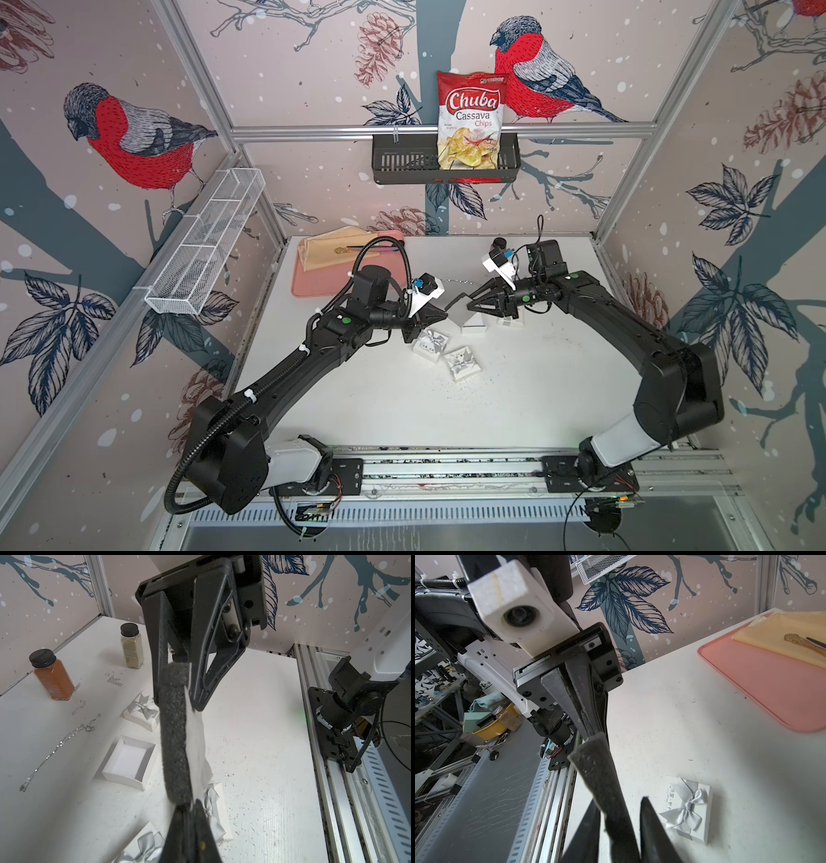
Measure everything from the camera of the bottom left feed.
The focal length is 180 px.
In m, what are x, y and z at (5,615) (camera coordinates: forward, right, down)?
(0.392, -0.482, -0.210)

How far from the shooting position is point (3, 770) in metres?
0.30

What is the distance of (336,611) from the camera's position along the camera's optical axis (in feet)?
1.94

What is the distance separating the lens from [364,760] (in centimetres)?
41.7

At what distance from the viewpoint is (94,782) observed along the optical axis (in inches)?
12.36

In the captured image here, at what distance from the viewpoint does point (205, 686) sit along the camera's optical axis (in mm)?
115

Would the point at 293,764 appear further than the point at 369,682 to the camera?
Yes

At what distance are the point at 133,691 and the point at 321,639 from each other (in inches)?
24.79

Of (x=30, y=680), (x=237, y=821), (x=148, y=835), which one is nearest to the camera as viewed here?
(x=148, y=835)

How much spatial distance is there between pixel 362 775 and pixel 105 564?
894mm

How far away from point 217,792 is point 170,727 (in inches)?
9.77

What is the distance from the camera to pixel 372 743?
447mm

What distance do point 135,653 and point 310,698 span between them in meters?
0.47

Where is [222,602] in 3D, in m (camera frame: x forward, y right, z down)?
(0.114, 0.010, -0.062)

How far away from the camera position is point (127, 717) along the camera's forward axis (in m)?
0.40

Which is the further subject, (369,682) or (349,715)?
(349,715)

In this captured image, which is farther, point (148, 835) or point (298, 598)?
point (298, 598)

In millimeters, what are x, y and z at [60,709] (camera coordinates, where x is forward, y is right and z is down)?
(391, -331, 0)

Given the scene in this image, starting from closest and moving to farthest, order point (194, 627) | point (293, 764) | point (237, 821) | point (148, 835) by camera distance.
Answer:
point (194, 627), point (148, 835), point (237, 821), point (293, 764)

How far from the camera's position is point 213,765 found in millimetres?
365

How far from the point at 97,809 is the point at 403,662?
0.52 meters

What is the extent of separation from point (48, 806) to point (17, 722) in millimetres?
203

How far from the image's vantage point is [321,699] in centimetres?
50.3
